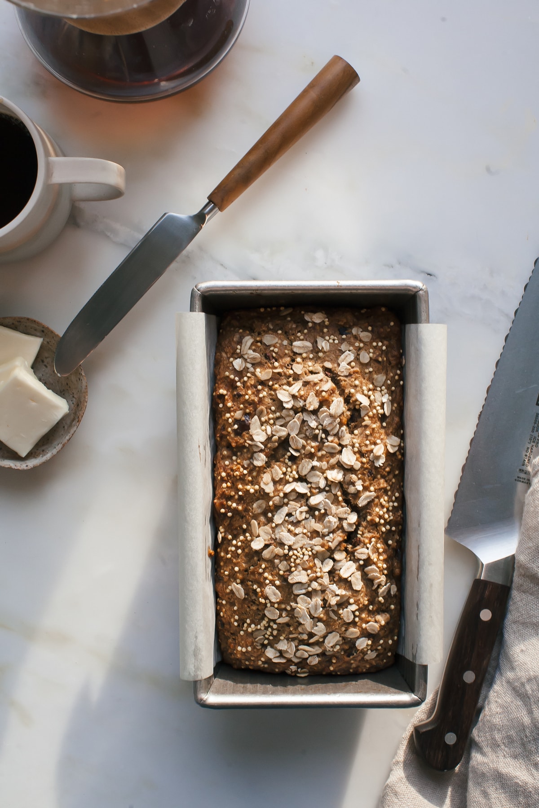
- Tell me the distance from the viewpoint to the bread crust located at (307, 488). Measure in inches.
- 19.6 inches, roughly.
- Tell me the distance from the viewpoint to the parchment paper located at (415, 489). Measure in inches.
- 19.3 inches, roughly.
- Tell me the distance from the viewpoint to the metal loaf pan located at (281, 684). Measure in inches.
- 19.8 inches, roughly.
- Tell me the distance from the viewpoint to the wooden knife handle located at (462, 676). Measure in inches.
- 21.1 inches, roughly.
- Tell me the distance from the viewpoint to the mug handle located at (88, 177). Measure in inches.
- 19.5 inches, roughly.
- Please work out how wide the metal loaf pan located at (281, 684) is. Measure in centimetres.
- About 14.2 centimetres.
